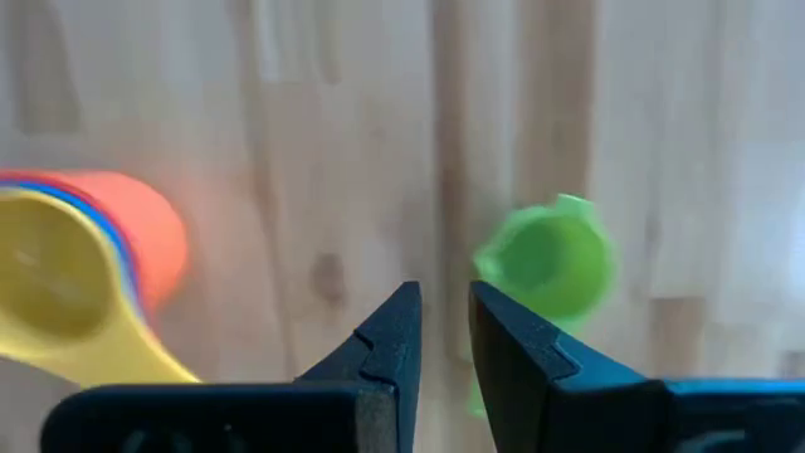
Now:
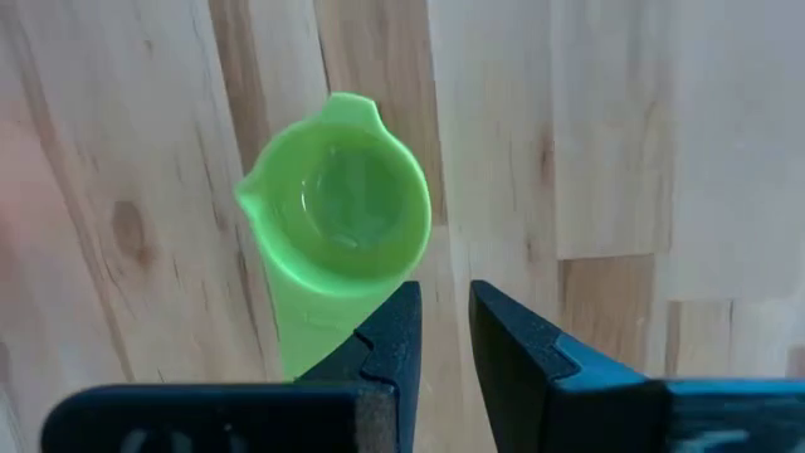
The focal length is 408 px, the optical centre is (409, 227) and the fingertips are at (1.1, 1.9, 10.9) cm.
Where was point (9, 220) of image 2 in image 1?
[209, 271]
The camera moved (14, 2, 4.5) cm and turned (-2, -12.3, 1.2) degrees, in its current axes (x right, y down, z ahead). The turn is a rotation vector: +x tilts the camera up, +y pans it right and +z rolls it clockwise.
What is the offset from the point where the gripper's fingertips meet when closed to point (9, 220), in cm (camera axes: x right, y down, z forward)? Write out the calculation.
Match in image 1: (209, 271)
Lens distortion: small
With the camera's turn undone = (209, 271) rotated by (2, 12.3, -1.2) degrees = (310, 257)
Shift in x = 310 - 9 = 301 px
Pixels from centre = 310 - 409 = -99 px
Depth = (focal length × move right - pixels from centre × move ahead) / shift = (408 × 14 - (-99) × 4.5) / 301 = (5712 - (-445.5)) / 301 = 6157.5 / 301 = 20.5 cm
Right of the camera ≈ -20.4 cm
Down from the camera ≈ -0.3 cm
From the fingertips = (right, down, depth) - fingertips = (-20.4, -0.3, 20.5) - (1.1, 1.9, 10.9) = (-21.5, -2.2, 9.6) cm
If I closed now, would that point be between the fingertips? no
